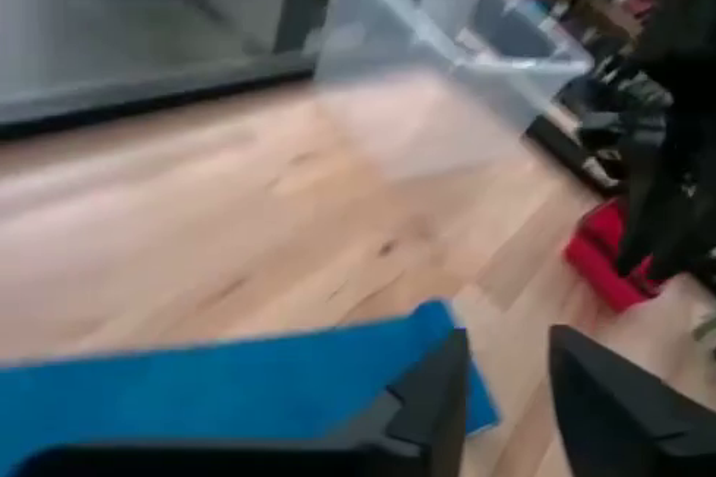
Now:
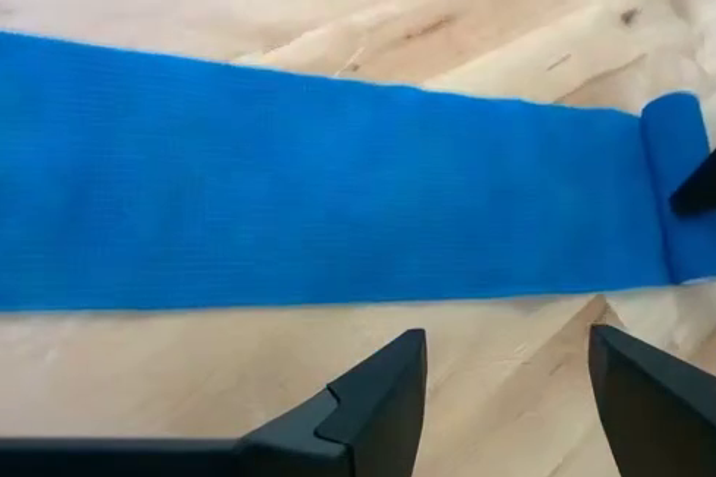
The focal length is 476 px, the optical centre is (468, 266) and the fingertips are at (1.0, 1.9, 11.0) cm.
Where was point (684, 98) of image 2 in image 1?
[431, 303]
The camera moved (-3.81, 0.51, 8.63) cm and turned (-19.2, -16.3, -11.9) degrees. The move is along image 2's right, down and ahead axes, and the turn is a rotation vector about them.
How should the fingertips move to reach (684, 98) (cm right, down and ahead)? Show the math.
Same point in image 1: (431, 303)
Lens distortion: small
Corrected for the turn = (431, 303) rotated by (19.2, 16.3, 11.9) degrees = (579, 146)
Disparity in x = 579 - 684 = -105 px
Pixels from centre = 579 - 468 = 111 px
Depth = (focal length * move right - pixels from centre * move ahead) / disparity = (476 * (-3.81) - 111 * 8.63) / (-105) = (-1813.56 - 957.93) / (-105) = -2771.49 / (-105) = 26.4 cm
Right of the camera = (x - centre x) * depth / focal length = (684 - 468) * 26.4 / 476 = 12.0 cm
Down from the camera = (y - centre y) * depth / focal length = (98 - 266) * 26.4 / 476 = -9.3 cm
From the fingertips = (right, down, depth) - fingertips = (12.0, -9.3, 26.4) - (1.0, 1.9, 11.0) = (11.0, -11.2, 15.4) cm
Would the fingertips close on that exact spot? no
